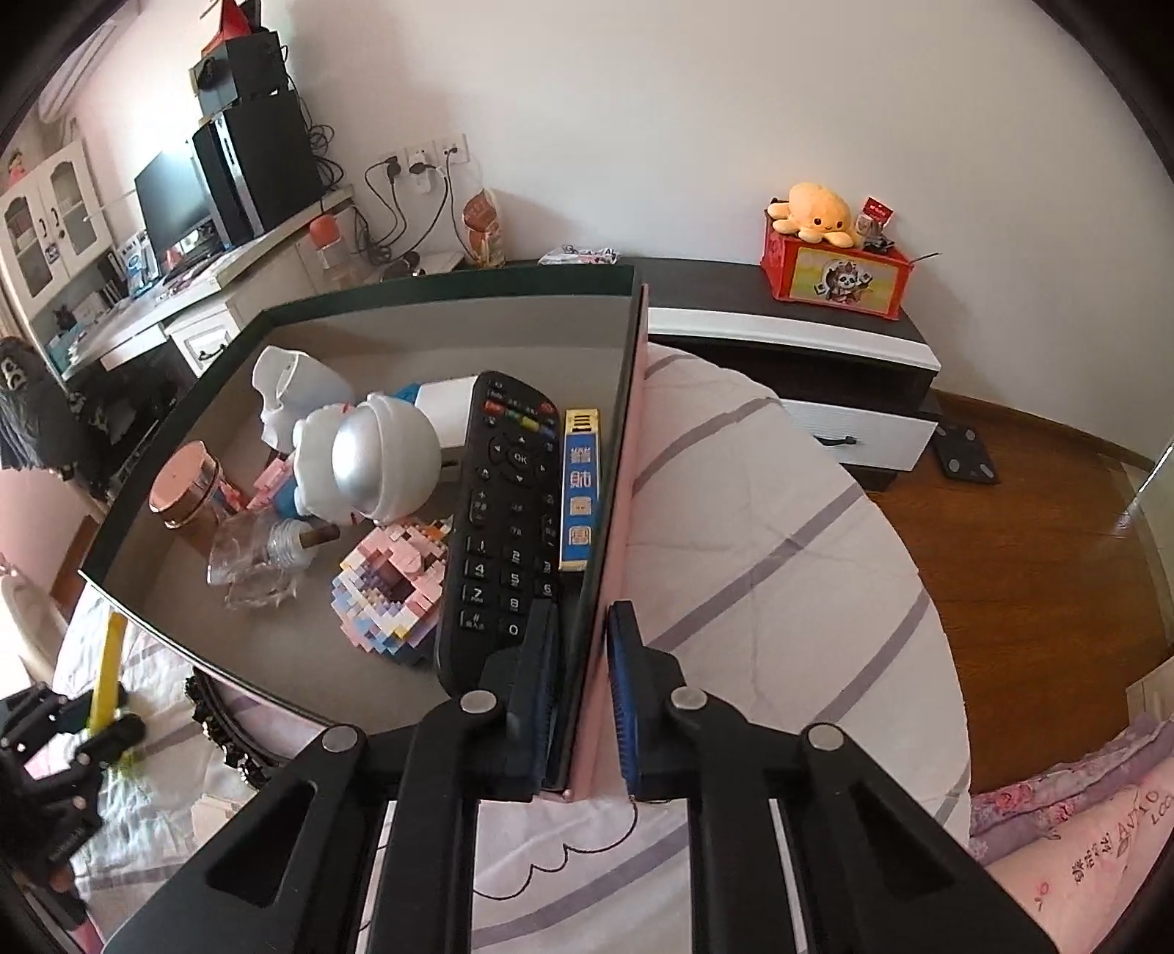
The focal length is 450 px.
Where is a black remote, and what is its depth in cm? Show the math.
Location: (503, 541)
Edge pixels: (451, 531), (557, 545)
Size in the image = sqrt((557 - 451)^2 + (545 - 531)^2) = 107 px
Real size ≈ 3.8 cm
Depth = focal length * real size / size in the image = 450 * 3.8 / 107 = 16.0 cm
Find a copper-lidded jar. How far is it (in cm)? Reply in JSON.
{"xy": [193, 494], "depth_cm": 15.7}
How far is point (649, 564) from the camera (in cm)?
17.2
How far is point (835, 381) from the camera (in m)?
0.842
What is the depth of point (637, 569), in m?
0.171
